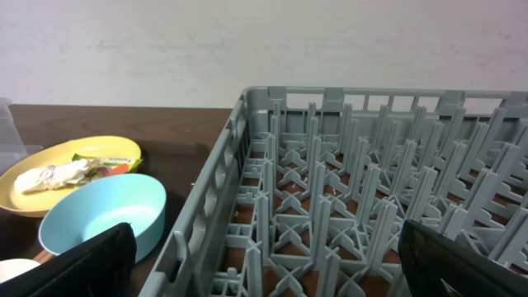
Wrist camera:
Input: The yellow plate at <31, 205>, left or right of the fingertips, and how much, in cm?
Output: 30.3 centimetres left
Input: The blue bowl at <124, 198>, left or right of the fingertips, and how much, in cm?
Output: 16.9 centimetres left
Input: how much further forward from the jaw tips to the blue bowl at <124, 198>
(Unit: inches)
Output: 7.8 inches
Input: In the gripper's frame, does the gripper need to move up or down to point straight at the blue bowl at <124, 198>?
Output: down
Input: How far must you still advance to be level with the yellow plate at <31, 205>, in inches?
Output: 8.3 inches
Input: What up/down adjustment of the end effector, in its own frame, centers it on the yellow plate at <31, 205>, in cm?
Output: 14.3 centimetres down
